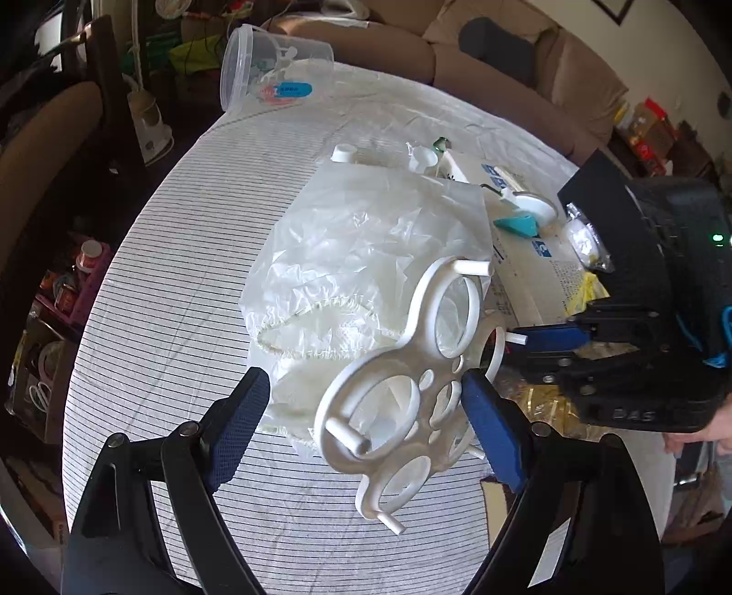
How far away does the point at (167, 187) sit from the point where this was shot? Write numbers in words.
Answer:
nineteen centimetres
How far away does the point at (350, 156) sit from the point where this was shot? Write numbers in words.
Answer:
twenty-three centimetres
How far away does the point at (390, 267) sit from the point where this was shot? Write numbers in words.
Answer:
thirteen centimetres
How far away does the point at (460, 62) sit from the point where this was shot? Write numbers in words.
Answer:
seventy-three centimetres
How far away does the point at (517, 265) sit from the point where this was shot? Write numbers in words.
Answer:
twenty-one centimetres
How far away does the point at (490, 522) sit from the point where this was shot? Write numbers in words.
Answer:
fourteen centimetres
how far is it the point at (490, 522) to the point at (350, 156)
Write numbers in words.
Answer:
thirty-one centimetres
